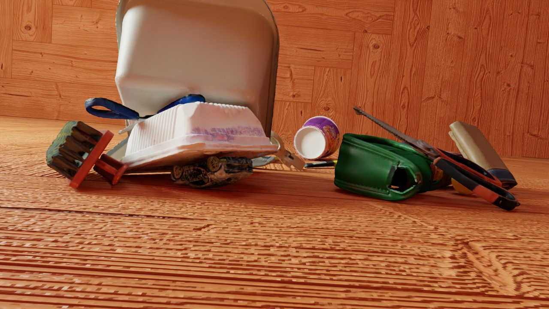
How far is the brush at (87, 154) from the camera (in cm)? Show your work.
Edges: (47, 165), (127, 166)
Real span parallel to the image plane ~ 8.7 cm
Span in pixels = sqrt((127 - 47)**2 + (166 - 165)**2) = 80 px
Focal length ~ 390 px
Distance from the camera = focal length * real span / span in pixels = 390 * 8.7 / 80 = 42.4 cm
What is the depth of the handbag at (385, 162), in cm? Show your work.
Edges: (337, 157), (449, 184)
Real span parallel to the image plane ~ 14.7 cm
Span in pixels = sqrt((449 - 337)**2 + (184 - 157)**2) = 115 px
Distance from the camera = focal length * real span / span in pixels = 390 * 14.7 / 115 = 49.9 cm
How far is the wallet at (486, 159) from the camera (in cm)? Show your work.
Edges: (455, 121), (507, 189)
Real span parallel to the image plane ~ 13.4 cm
Span in pixels = sqrt((507 - 455)**2 + (189 - 121)**2) = 86 px
Distance from the camera = focal length * real span / span in pixels = 390 * 13.4 / 86 = 60.8 cm
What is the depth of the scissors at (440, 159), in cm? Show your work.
Edges: (358, 108), (509, 210)
Real span parallel to the image plane ~ 22.5 cm
Span in pixels = sqrt((509 - 358)**2 + (210 - 108)**2) = 182 px
Distance from the camera = focal length * real span / span in pixels = 390 * 22.5 / 182 = 48.2 cm
